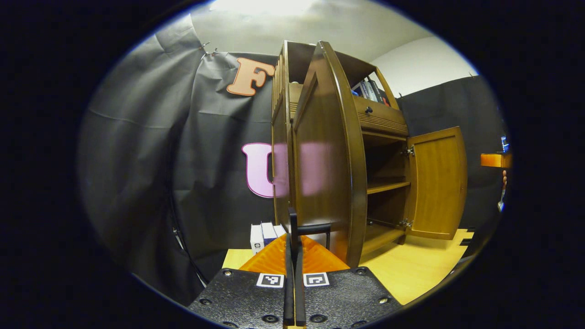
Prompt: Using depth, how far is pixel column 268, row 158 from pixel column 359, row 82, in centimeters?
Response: 82.3

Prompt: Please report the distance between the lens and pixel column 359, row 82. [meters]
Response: 0.741

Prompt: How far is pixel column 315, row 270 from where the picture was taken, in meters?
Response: 0.071

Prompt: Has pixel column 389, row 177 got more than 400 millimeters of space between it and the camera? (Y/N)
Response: Y

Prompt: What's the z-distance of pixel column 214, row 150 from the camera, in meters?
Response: 0.564

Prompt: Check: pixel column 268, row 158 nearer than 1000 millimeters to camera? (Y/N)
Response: Y

